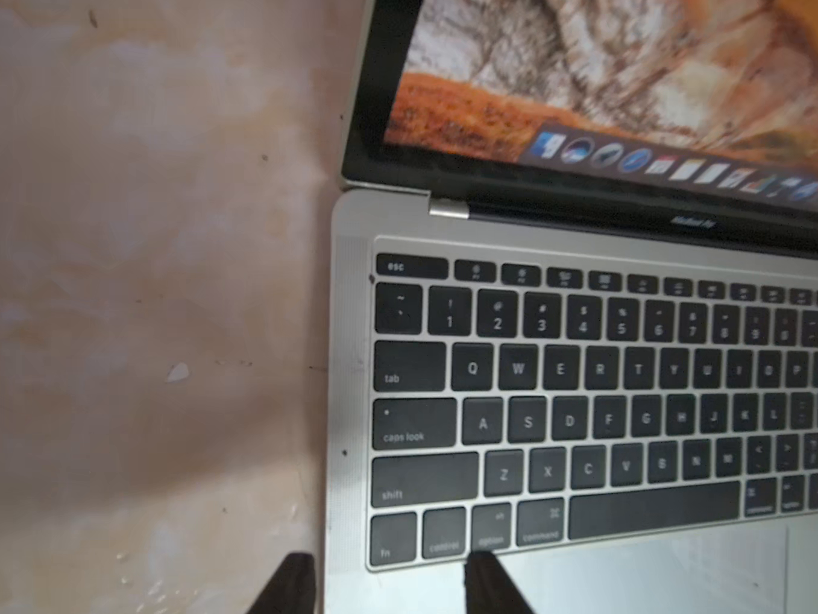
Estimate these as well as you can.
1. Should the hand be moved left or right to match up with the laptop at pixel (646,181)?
Right.
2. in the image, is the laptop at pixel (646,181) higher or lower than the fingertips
Higher.
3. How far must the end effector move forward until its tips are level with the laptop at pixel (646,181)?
8.8 centimetres.
